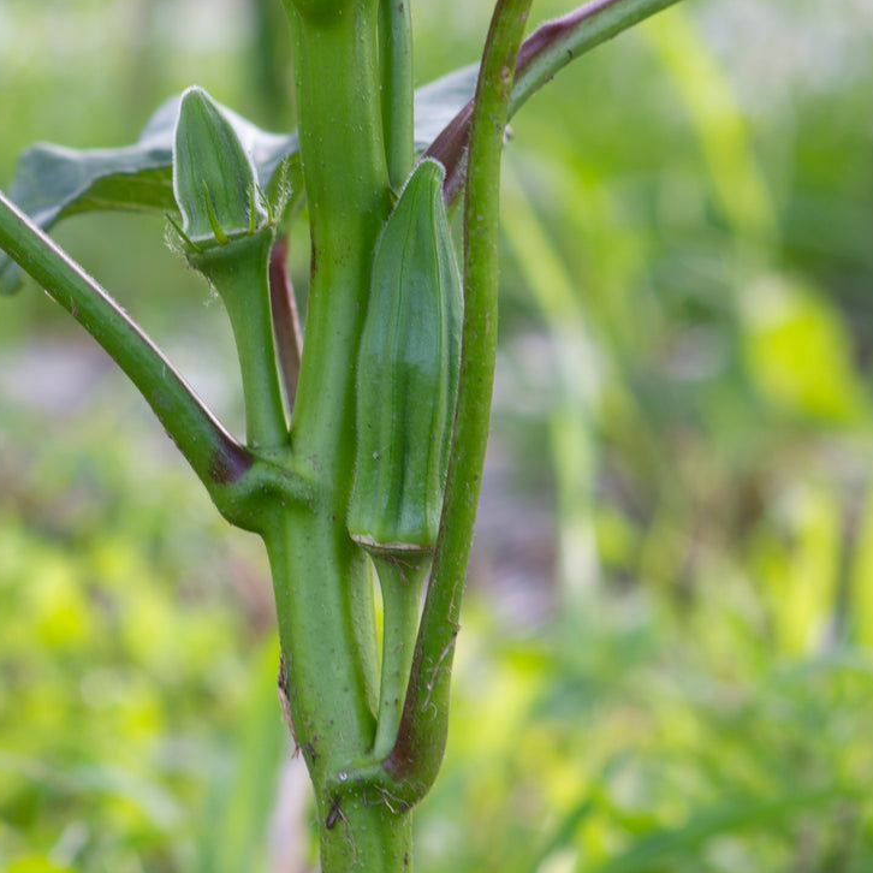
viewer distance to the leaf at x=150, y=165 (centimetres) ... 39.2
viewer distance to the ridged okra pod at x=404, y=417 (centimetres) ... 32.3
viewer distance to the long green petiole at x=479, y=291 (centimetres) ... 32.1
